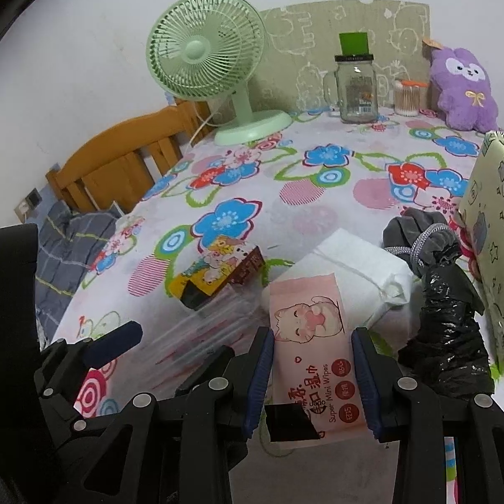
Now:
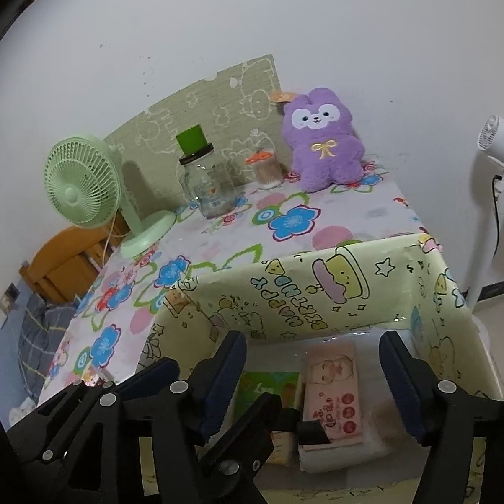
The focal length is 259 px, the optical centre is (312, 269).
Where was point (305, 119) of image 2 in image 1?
[459, 68]
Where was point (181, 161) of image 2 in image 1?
[336, 58]
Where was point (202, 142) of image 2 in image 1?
[364, 49]
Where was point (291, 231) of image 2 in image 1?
[462, 151]
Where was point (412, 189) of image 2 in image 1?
out of view
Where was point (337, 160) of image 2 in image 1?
[485, 112]
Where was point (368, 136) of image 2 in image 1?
hidden
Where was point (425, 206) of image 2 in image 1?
out of view
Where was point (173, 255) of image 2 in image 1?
[317, 143]
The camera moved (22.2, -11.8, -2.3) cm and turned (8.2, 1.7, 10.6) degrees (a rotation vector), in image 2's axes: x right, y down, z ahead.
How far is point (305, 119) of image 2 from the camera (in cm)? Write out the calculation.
In image 1: (459, 68)
Lens distortion: too large to triangulate
Depth by eye ≈ 41.9 cm
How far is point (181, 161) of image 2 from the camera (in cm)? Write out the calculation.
In image 1: (336, 58)
Lens distortion: too large to triangulate
Depth by eye ≈ 41.2 cm
